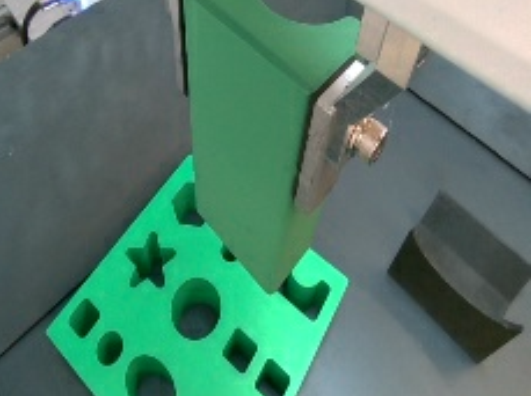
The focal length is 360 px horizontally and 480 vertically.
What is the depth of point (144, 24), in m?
0.456
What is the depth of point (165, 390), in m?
0.383
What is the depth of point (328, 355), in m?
0.401
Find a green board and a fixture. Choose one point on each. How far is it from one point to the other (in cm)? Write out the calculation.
Green board: pixel (112, 297), depth ≈ 38.0 cm
Fixture: pixel (462, 274), depth ≈ 43.5 cm
Offset in the image plane ≈ 40.5 cm
Depth offset = 43.5 − 38.0 = 5.5 cm
Straight-line distance = √(offset in the image plane² + depth offset²) = √(40.5² + 5.5²) = 40.9 cm
